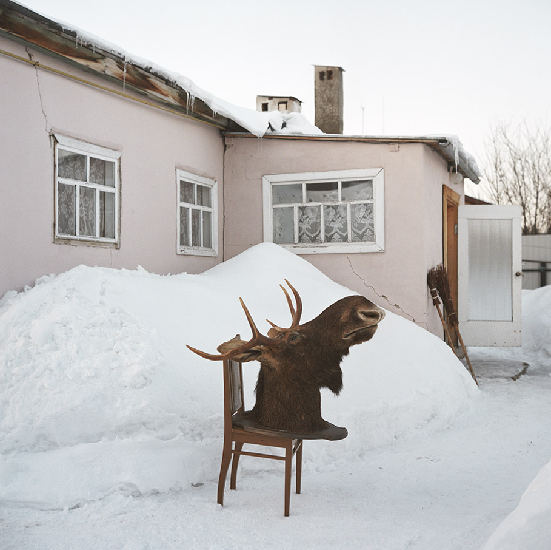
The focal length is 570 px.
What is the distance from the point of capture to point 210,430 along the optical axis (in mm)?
4267

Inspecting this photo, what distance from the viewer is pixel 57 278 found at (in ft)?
17.3

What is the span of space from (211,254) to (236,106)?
7.20ft

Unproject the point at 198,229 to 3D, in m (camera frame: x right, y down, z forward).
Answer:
(-1.10, -0.66, 8.15)

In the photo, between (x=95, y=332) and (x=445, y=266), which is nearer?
(x=95, y=332)

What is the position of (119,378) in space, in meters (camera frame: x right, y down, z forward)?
(-1.17, 0.78, 4.28)

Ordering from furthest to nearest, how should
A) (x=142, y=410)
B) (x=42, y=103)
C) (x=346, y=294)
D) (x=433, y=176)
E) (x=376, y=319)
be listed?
1. (x=433, y=176)
2. (x=346, y=294)
3. (x=42, y=103)
4. (x=142, y=410)
5. (x=376, y=319)

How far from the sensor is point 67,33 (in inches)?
219

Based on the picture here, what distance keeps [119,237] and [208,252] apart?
1.87 metres

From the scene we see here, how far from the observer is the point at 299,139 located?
8232 mm

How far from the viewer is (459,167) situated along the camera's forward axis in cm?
962

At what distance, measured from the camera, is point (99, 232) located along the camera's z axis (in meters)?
6.37

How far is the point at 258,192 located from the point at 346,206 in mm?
1335

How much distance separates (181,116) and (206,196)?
49.3 inches

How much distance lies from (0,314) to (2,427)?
4.07 ft

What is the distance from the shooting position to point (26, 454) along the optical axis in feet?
12.5

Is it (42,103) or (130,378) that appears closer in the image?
(130,378)

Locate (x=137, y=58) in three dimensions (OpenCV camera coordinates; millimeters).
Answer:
(-1556, -2433, 6382)

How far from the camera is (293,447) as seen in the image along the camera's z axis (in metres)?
3.67

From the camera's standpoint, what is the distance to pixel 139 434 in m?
4.01

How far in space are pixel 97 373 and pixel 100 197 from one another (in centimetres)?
279

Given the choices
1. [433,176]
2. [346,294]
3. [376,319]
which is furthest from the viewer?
[433,176]

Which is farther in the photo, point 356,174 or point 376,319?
point 356,174
